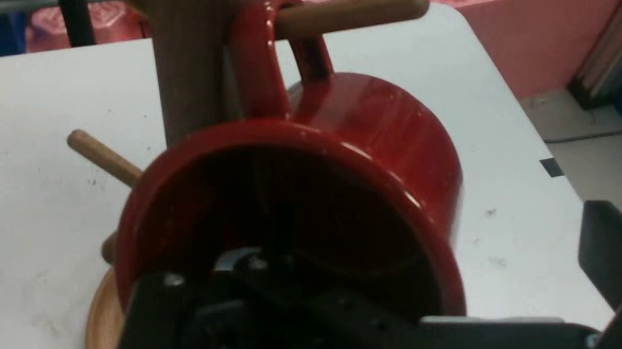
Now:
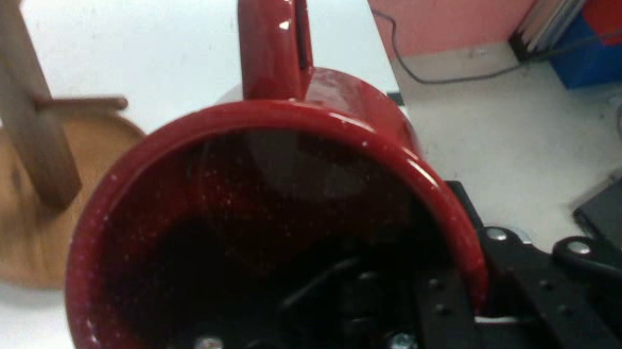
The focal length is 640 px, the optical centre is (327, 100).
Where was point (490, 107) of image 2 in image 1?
[563, 159]
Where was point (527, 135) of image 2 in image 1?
[606, 186]
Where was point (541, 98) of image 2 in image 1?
[613, 144]
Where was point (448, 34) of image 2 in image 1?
hidden
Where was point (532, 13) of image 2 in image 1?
[592, 57]
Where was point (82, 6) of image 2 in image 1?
hidden
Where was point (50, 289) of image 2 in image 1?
out of view
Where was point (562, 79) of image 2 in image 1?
out of view
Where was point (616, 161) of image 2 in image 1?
out of view
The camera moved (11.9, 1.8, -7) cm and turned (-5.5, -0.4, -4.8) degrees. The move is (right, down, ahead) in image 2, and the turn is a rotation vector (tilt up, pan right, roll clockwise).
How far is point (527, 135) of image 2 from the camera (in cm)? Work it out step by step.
Match in image 1: (606, 186)
Lens distortion: small
Corrected for the turn = (606, 186) rotated by (5.5, 0.4, 4.8) degrees = (603, 147)
Disparity in x = 603 - 527 = 76 px
Pixels from centre = 603 - 327 = 276 px
Depth = (focal length * move right - pixels from centre * move ahead) / disparity = (640 * 11.9 - 276 * (-7)) / 76 = (7616 - (-1932)) / 76 = 9548 / 76 = 125.6 cm
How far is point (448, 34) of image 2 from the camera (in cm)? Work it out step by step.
Match in image 1: hidden, so can't triangulate
Estimated depth: about 131.7 cm
